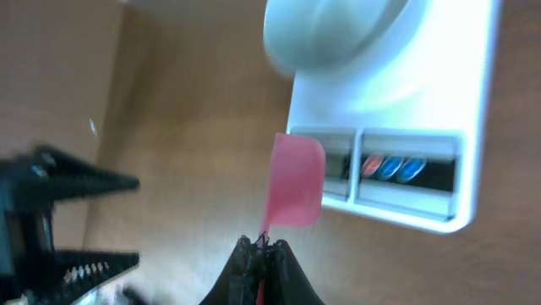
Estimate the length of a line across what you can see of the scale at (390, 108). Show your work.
Actual size ≈ 15.4 cm
Edges: (291, 95), (483, 118)
Size in pixels = √((483 − 291)² + (118 − 95)²) = 193 px
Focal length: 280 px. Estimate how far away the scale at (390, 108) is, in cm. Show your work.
Distance = focal length × actual size ÷ size in pixels = 280 × 15.4 ÷ 193 = 22.3 cm
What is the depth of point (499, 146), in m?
0.175
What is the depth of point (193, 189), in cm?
42.0
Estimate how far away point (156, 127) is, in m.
0.546
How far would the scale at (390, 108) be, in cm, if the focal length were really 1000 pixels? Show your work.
Distance = focal length × actual size ÷ size in pixels = 1000 × 15.4 ÷ 193 = 79.8 cm
